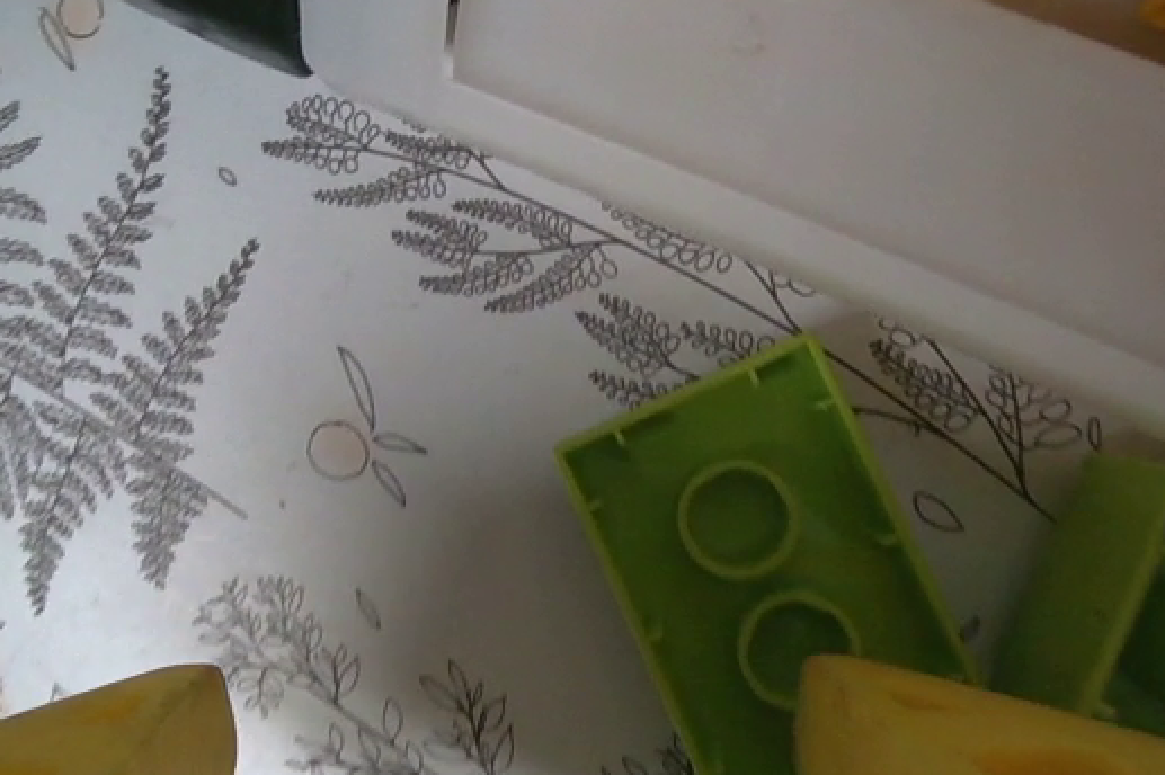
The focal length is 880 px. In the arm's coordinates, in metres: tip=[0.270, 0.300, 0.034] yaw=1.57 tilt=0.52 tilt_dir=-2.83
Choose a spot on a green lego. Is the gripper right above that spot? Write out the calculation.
Green lego: at (744, 519)
Spot straight below the gripper: (538, 651)
Offset right in the image ≈ 0.025 m
Offset up in the image ≈ 0.018 m
Image right, in the arm's axes = (cos(yaw), sin(yaw)) = (cos(1.57), sin(1.57)) = (0.001, 1.000)
Image up, in the arm's axes = (-sin(yaw), cos(yaw)) = (-1.000, 0.001)
Move = offset right × image right + offset up × image up = 0.025 × (0.001, 1.000) + 0.018 × (-1.000, 0.001) = (-0.018, 0.025) m
Target = tip + move = (0.270, 0.300) + (-0.018, 0.025) = (0.252, 0.325) m
Distance to move = √((-0.018)² + 0.025²) = 0.031 m
Lined up (within 0.02 m)? 0.031 ≥ 0.02, so no
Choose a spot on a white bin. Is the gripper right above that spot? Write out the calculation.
White bin: at (983, 174)
Spot straight below the gripper: (538, 651)
Offset right in the image ≈ 0.041 m
Offset up in the image ≈ 0.048 m
Image right, in the arm's axes = (cos(yaw), sin(yaw)) = (cos(1.57), sin(1.57)) = (0.001, 1.000)
Image up, in the arm's axes = (-sin(yaw), cos(yaw)) = (-1.000, 0.001)
Move = offset right × image right + offset up × image up = 0.041 × (0.001, 1.000) + 0.048 × (-1.000, 0.001) = (-0.048, 0.041) m
Target = tip + move = (0.270, 0.300) + (-0.048, 0.041) = (0.222, 0.341) m
Distance to move = √((-0.048)² + 0.041²) = 0.063 m
Lined up (within 0.02 m)? 0.063 ≥ 0.02, so no
